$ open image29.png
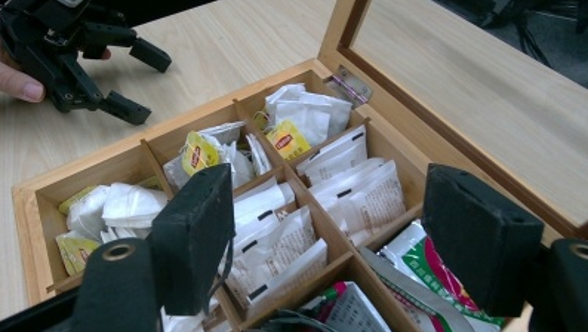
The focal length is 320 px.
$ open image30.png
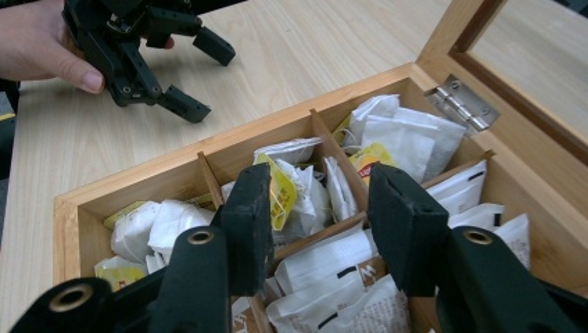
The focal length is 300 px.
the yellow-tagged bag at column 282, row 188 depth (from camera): 136 mm
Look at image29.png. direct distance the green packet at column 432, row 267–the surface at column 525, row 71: 317 mm
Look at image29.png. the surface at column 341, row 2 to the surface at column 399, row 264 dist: 187 mm
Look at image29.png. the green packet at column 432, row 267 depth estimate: 179 mm
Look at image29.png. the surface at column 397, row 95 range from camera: 218 mm
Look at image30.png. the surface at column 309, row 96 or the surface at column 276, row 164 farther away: the surface at column 309, row 96
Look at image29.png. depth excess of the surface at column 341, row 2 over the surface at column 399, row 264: 53 mm
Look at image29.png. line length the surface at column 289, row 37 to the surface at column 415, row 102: 249 mm
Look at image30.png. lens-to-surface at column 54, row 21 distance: 240 mm
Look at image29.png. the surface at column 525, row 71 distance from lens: 367 mm
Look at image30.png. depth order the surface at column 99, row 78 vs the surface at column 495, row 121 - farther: the surface at column 99, row 78
